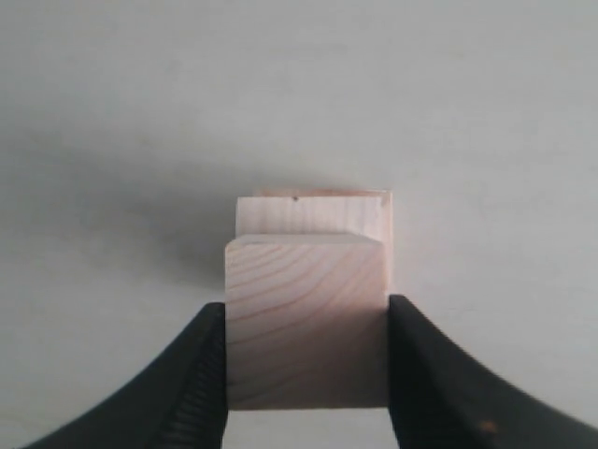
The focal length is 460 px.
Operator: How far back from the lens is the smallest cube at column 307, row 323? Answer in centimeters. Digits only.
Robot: 11.1
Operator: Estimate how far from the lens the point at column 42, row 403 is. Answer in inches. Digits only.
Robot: 14.5
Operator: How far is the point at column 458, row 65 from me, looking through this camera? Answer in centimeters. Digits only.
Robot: 33.1
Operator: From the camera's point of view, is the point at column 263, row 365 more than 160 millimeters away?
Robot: No
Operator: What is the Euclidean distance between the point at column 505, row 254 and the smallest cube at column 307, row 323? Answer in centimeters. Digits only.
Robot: 25.9
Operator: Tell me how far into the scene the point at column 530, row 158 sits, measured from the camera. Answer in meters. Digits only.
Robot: 0.325
